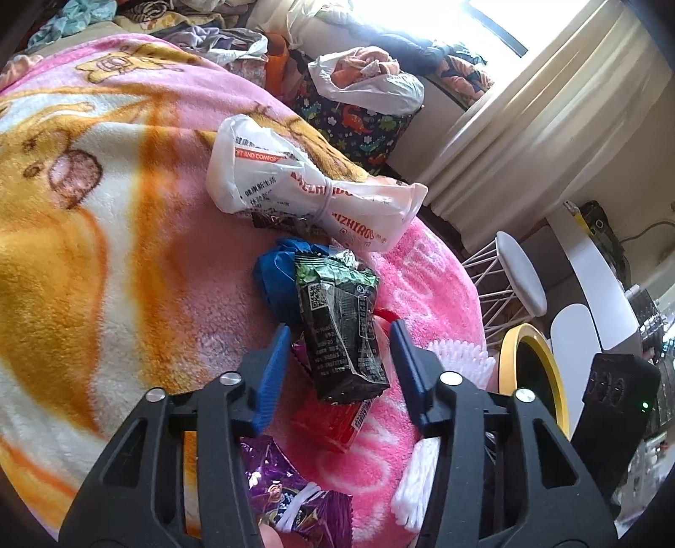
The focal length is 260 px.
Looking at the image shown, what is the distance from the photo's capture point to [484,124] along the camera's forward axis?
908 millimetres

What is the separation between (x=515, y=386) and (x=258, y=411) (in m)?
0.256

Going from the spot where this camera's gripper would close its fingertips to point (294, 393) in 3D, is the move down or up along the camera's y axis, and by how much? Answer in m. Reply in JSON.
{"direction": "down", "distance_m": 0.034}

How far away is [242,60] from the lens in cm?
81.1

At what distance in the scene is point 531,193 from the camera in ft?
3.193

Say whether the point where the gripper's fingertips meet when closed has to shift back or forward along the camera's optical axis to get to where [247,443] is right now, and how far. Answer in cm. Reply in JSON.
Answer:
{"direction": "back", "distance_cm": 3.7}

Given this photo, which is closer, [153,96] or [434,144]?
[153,96]

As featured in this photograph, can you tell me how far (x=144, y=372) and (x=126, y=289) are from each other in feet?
0.139

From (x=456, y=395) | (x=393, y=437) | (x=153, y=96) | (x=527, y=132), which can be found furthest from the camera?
(x=527, y=132)

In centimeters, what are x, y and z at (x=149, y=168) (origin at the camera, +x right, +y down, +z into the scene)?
(-13.7, -7.3, 14.3)

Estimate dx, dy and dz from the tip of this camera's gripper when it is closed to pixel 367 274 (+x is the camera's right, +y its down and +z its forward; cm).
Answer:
(1.8, -3.1, 1.9)

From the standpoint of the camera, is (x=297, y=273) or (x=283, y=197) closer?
(x=297, y=273)

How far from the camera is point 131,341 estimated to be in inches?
3.45

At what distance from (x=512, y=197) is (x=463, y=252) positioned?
0.460 meters

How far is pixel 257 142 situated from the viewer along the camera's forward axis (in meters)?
0.141

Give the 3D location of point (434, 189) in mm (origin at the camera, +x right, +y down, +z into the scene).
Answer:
(500, -405, 1228)

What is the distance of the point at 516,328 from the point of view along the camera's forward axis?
0.281 m

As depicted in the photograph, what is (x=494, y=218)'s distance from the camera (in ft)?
3.858

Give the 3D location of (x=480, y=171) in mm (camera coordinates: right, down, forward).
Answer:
(702, -475, 1070)

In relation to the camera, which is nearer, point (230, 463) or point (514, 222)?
point (230, 463)

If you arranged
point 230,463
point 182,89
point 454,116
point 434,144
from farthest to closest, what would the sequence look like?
point 434,144
point 454,116
point 182,89
point 230,463

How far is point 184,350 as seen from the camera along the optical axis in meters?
0.106

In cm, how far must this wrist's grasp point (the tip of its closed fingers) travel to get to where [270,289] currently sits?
4.3

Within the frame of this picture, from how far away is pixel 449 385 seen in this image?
0.069 m

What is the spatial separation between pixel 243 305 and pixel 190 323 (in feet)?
0.109

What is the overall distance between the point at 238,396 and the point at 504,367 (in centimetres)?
27.3

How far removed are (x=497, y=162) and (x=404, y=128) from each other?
49.1cm
